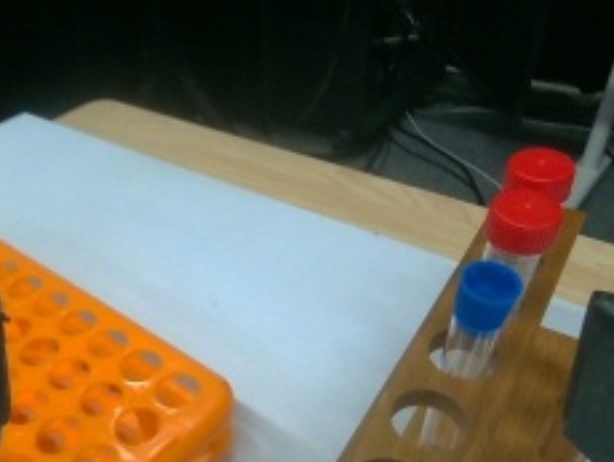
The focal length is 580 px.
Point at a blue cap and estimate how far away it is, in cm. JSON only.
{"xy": [487, 295], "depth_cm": 15.7}
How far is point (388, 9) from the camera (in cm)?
168.1
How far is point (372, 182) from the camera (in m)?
0.472
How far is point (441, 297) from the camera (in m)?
0.213
